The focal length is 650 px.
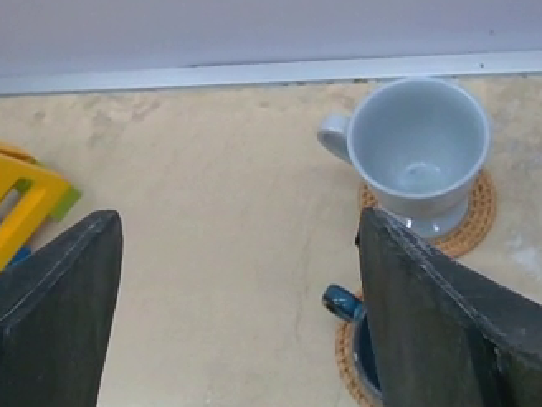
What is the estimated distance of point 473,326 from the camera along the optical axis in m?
0.08

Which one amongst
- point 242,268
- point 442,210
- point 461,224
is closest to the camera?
point 442,210

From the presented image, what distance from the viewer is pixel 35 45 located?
2.014 ft

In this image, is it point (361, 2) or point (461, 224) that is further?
point (361, 2)

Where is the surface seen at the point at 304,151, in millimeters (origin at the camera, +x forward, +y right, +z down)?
(536, 27, -43)

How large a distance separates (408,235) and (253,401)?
1.199 feet

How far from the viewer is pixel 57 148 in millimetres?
592

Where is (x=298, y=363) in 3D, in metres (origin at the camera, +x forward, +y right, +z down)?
(0.469, 0.019, 0.111)

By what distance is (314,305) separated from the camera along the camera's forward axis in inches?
19.01

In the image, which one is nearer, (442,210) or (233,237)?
(442,210)

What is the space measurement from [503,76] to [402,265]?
1.541 feet

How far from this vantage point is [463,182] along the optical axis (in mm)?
385

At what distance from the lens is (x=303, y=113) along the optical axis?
551 millimetres

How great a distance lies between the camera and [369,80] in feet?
1.83

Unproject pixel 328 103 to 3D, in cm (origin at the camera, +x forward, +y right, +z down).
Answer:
(54.9, 4.8, -8.5)

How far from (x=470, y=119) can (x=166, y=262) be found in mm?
256

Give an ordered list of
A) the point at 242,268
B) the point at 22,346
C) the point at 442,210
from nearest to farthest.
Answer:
the point at 22,346, the point at 442,210, the point at 242,268

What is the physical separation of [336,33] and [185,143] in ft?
0.53

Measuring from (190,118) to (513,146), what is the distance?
26.8 cm

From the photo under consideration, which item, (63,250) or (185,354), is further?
(185,354)

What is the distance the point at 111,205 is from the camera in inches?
21.81

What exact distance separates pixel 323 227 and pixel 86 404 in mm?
393

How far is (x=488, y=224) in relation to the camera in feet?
1.56
